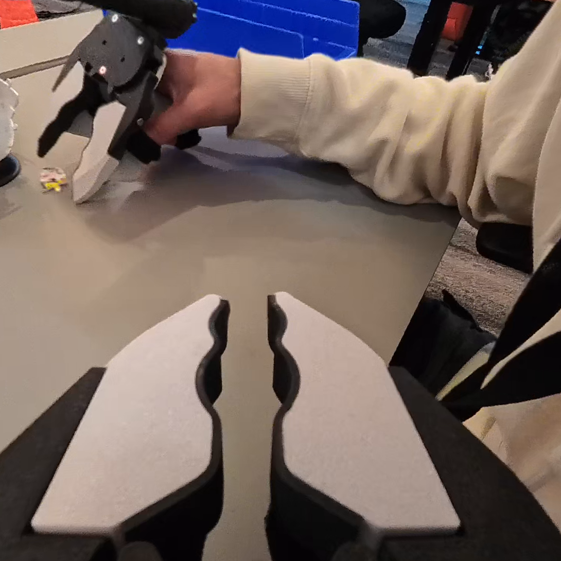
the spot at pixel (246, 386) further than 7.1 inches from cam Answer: yep
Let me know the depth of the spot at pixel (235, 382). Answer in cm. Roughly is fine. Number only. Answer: 26
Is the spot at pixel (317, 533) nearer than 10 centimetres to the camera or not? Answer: yep
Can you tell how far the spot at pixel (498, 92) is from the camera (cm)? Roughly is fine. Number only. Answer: 37
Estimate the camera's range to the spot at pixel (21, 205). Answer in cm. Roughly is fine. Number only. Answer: 36
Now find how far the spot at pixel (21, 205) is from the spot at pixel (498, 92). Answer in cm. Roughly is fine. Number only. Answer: 41
